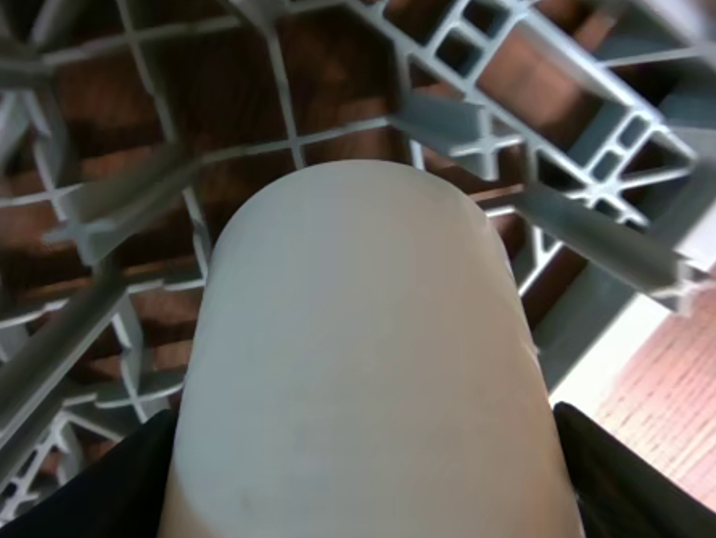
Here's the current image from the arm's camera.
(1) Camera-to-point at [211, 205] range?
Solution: 18.0 centimetres
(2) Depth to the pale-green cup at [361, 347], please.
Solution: 7.3 centimetres
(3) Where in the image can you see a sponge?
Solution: Not in the image
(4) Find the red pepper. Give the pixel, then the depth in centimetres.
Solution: No red pepper in this image
